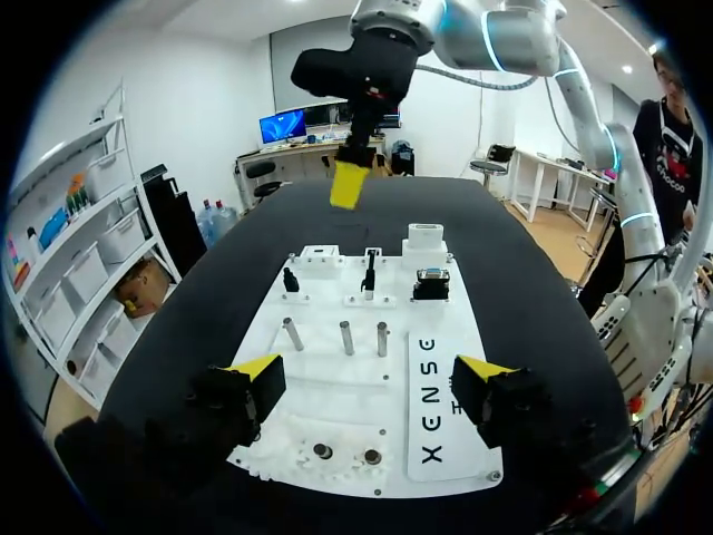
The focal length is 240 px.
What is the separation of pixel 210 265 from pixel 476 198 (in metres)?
0.652

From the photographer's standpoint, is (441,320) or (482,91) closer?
(441,320)

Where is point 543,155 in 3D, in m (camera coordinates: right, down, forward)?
(1.912, -1.273, 1.783)

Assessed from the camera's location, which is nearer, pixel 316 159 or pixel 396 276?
pixel 396 276

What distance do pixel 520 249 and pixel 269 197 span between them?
69.7cm

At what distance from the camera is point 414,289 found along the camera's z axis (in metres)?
0.246

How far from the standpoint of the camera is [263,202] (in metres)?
0.641

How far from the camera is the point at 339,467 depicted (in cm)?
12.3

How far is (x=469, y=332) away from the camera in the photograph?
8.82 inches

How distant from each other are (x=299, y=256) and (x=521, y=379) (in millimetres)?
336

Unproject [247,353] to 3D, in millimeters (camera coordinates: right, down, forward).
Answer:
(-126, 86, 214)

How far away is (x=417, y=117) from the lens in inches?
93.08

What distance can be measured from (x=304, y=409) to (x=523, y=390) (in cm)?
16.7

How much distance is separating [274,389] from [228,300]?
24.8 centimetres

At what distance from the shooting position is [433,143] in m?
2.516

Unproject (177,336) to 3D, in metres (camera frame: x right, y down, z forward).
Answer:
(-0.260, 0.087, 0.236)

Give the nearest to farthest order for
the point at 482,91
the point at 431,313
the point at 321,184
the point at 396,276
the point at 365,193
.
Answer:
the point at 431,313 < the point at 396,276 < the point at 365,193 < the point at 321,184 < the point at 482,91

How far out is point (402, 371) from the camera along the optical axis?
195mm

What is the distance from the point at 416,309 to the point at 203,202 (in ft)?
7.655

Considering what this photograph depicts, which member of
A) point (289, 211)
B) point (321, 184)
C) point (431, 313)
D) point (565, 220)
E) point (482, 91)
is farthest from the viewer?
point (565, 220)

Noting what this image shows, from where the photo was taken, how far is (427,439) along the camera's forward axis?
0.141 metres

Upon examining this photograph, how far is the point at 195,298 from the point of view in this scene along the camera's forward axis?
29.9 cm

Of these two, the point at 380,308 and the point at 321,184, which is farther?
the point at 321,184
